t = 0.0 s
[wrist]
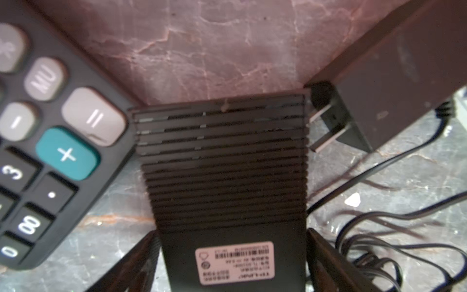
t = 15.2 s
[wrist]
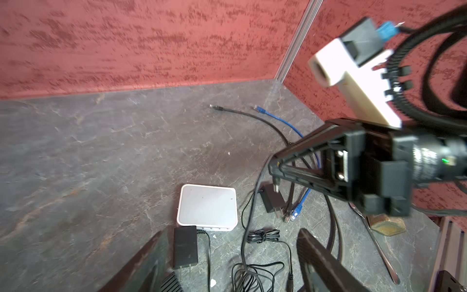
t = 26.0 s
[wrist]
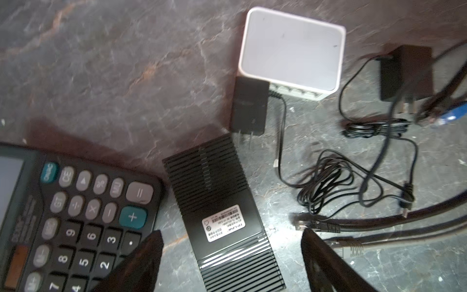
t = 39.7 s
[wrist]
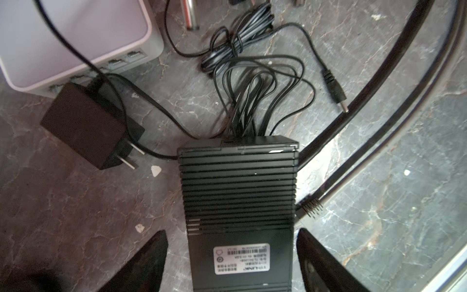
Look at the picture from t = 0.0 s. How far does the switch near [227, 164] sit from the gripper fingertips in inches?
2.1 in
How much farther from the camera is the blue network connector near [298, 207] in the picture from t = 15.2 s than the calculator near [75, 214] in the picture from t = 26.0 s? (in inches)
8.3 in
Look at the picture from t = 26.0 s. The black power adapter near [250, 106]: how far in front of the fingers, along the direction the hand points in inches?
3.7 in
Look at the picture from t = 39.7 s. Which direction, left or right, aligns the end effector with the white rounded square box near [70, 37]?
left
